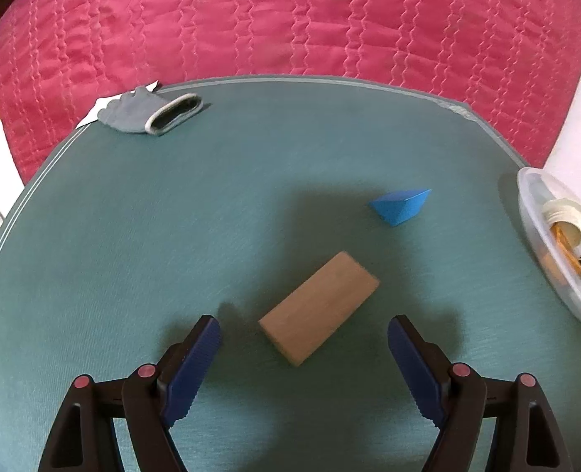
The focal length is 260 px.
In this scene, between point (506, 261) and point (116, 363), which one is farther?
point (506, 261)

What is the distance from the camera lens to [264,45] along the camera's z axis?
0.359 metres

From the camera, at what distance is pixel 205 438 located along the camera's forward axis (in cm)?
8.4

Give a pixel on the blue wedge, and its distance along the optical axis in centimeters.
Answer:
[400,206], 15.5 centimeters

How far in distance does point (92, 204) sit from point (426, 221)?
281mm

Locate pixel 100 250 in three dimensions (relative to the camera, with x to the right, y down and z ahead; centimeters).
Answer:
(-13.8, 0.9, 14.7)

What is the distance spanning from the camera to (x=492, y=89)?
0.390 m

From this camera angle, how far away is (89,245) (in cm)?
15.0

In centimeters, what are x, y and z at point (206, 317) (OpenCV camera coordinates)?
(-3.8, 3.6, 10.5)

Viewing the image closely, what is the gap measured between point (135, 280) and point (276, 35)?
43.8 centimetres

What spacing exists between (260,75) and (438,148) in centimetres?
31.7

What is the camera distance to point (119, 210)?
173 millimetres

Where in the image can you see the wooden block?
(319, 306)

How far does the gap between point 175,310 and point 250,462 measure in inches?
3.41

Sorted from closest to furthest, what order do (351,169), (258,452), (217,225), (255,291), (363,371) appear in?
(258,452)
(363,371)
(255,291)
(217,225)
(351,169)

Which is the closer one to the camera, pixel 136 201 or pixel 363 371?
pixel 363 371

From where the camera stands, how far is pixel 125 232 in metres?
0.159

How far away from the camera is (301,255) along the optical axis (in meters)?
0.151

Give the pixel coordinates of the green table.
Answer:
[145,226]

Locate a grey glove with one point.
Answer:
(149, 112)

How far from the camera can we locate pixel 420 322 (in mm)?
123
